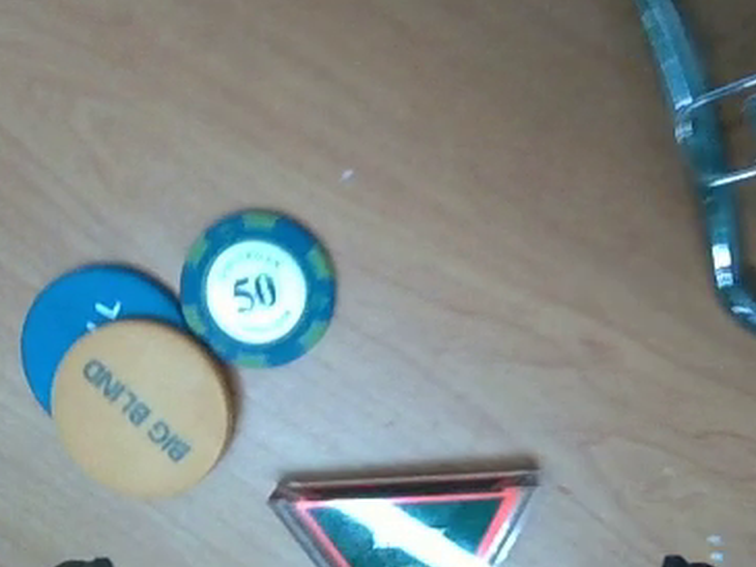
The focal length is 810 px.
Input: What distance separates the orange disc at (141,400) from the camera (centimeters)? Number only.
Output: 21.0
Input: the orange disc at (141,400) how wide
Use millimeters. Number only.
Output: 48
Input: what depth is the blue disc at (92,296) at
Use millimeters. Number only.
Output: 210
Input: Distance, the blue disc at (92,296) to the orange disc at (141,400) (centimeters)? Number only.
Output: 3.0
